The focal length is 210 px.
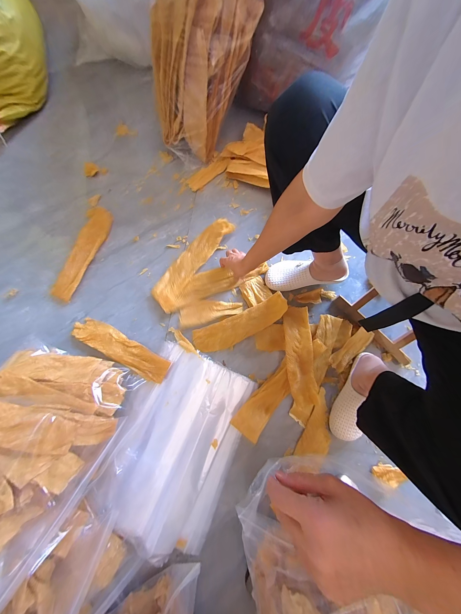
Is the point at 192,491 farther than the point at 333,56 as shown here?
No

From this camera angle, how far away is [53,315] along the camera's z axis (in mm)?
648

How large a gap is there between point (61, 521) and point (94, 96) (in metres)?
1.319

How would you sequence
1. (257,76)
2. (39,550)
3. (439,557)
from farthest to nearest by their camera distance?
(257,76) → (39,550) → (439,557)

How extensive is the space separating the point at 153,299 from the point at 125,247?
0.669 ft

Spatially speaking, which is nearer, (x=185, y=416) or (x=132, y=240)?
(x=185, y=416)

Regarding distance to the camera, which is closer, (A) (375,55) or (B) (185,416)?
(A) (375,55)

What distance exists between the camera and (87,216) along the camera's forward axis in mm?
718

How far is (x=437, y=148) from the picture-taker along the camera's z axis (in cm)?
17.0

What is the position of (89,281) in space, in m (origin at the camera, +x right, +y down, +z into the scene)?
(-0.445, -0.082, 0.669)

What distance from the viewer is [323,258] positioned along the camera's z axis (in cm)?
53.8

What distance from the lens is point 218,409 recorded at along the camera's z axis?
572 mm

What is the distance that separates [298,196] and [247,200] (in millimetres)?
449

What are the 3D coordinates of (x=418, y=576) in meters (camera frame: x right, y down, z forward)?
(0.148, 0.211, 0.166)

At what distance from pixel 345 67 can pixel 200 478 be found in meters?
1.207

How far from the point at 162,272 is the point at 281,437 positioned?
1.974ft

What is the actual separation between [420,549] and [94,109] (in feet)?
4.438

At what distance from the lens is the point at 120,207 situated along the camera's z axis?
0.724 meters

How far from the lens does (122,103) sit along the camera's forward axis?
2.608 ft

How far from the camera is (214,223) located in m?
0.698

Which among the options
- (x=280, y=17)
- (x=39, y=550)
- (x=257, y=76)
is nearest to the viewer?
(x=39, y=550)

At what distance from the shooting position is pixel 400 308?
1.151 feet

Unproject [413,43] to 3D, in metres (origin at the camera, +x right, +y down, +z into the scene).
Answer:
(0.127, -0.184, 0.147)
